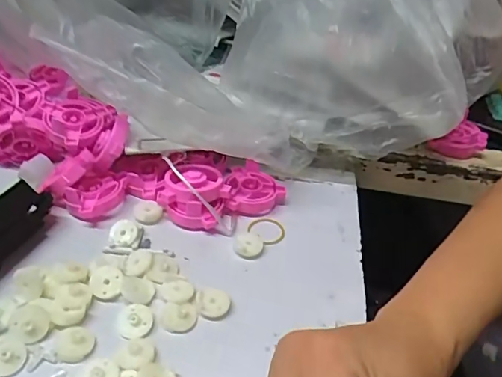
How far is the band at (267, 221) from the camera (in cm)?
39.3
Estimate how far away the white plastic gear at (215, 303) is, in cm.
32.6
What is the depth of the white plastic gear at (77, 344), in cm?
29.4
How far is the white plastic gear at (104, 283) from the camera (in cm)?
33.0
